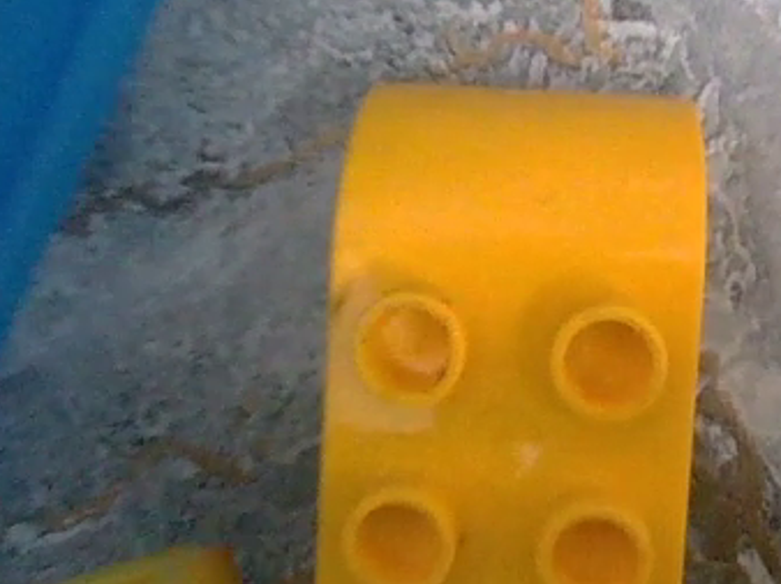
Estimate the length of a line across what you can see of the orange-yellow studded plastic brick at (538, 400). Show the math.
Real size ≈ 3.1 cm
Opposite edges: (325, 387), (692, 411)
Apparent size = √((692 − 325)² + (411 − 387)²) = 368 px
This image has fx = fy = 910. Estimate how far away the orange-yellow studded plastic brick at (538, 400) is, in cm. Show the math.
Depth = focal length × real size ÷ apparent size = 910 × 3.1 ÷ 368 = 7.7 cm
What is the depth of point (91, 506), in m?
0.099
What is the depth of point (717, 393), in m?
0.095
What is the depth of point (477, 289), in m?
0.076
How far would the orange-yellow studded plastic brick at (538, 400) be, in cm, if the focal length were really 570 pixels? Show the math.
Depth = focal length × real size ÷ apparent size = 570 × 3.1 ÷ 368 = 4.8 cm
